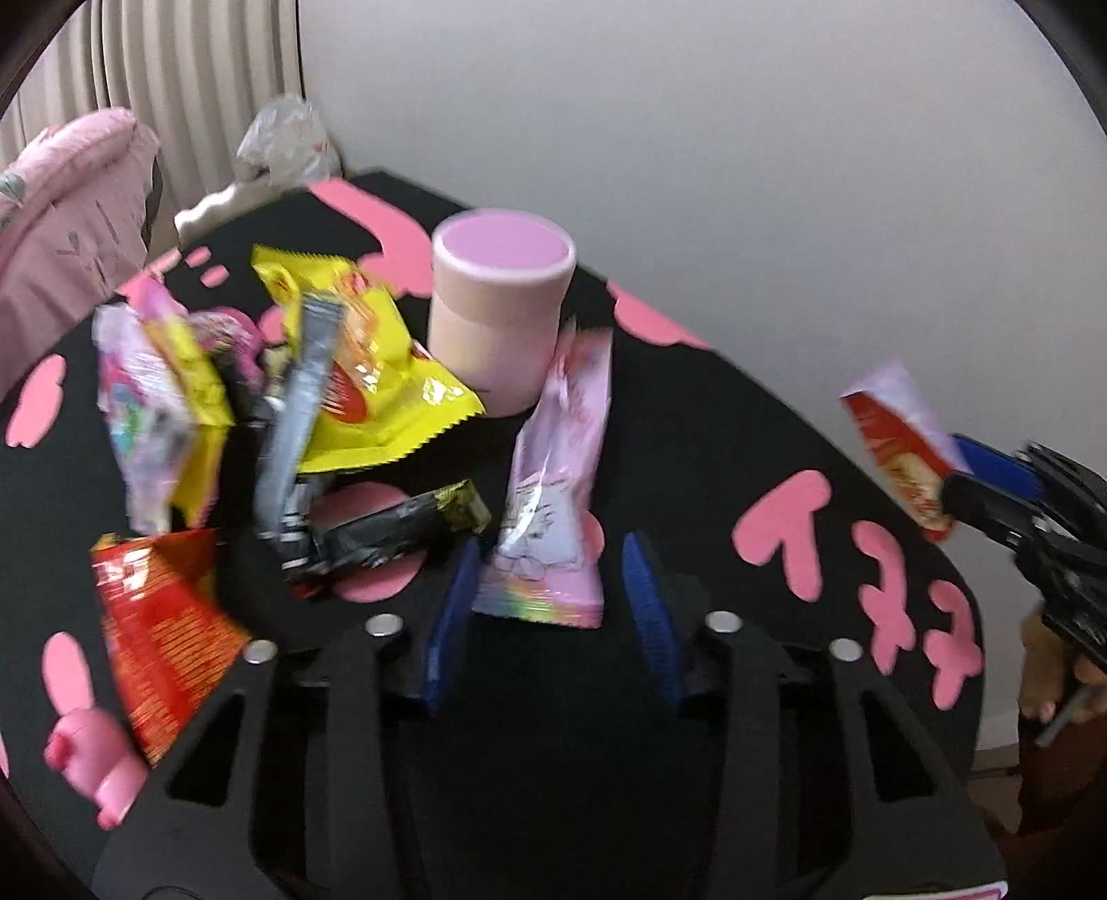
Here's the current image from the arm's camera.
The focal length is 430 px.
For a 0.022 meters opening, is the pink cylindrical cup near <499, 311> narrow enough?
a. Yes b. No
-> b.
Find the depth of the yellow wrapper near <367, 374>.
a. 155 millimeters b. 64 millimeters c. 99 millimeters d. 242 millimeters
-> a.
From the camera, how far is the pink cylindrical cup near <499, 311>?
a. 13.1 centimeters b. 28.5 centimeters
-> a.
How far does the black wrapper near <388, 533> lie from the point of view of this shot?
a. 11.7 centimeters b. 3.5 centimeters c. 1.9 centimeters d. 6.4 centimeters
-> a.
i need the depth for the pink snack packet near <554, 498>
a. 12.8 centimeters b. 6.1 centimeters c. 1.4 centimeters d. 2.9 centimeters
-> a.
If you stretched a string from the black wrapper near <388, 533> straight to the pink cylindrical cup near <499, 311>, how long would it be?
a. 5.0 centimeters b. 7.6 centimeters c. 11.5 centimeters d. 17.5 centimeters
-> b.
